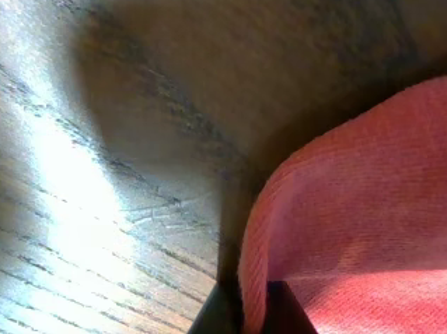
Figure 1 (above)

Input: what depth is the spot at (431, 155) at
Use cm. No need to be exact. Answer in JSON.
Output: {"value_cm": 7}
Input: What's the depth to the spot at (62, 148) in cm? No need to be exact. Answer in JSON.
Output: {"value_cm": 7}
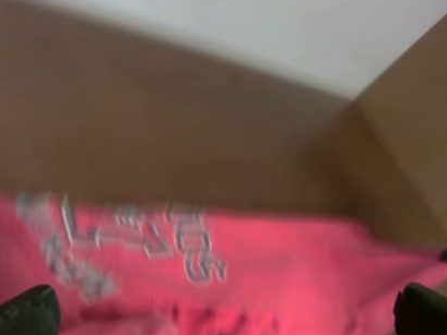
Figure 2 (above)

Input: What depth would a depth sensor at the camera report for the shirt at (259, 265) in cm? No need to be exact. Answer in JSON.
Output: {"value_cm": 41}
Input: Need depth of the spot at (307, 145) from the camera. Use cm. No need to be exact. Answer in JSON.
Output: {"value_cm": 68}
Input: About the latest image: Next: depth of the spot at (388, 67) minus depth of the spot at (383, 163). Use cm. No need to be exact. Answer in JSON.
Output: {"value_cm": 14}
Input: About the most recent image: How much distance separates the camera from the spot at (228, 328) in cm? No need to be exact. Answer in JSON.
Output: {"value_cm": 33}
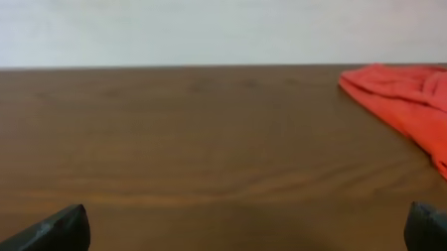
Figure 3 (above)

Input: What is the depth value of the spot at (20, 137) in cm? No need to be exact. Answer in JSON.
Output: {"value_cm": 42}
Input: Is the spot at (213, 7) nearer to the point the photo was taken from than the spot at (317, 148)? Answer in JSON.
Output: {"value": false}
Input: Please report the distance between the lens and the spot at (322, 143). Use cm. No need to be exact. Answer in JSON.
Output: {"value_cm": 41}
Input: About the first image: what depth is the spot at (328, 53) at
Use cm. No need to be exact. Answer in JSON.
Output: {"value_cm": 6}
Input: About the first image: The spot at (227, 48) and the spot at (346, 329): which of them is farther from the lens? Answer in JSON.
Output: {"value": "spot at (346, 329)"}
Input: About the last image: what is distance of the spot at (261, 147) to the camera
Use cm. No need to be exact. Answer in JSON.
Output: {"value_cm": 40}
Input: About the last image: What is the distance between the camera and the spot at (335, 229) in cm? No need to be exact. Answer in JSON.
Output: {"value_cm": 30}
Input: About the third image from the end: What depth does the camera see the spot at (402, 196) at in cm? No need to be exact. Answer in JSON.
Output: {"value_cm": 7}
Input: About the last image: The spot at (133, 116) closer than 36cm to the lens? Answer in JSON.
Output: {"value": false}
